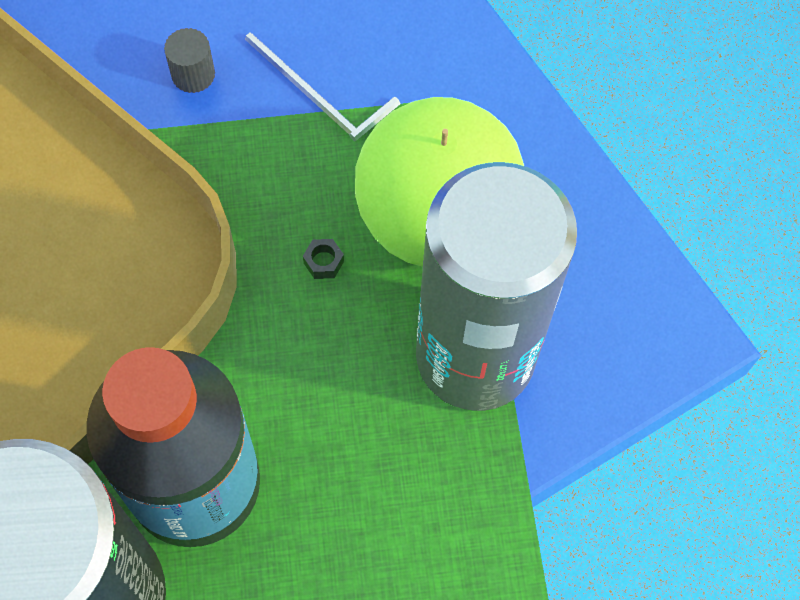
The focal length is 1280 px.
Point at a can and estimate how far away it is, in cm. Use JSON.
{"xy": [491, 282], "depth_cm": 43.6}
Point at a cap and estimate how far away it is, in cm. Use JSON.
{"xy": [189, 60], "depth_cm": 59.9}
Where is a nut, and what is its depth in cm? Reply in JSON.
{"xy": [320, 248], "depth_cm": 58.3}
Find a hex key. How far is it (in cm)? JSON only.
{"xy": [318, 97], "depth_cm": 61.4}
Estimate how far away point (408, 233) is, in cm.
53.7
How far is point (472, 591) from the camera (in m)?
0.528
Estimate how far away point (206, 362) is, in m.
0.473
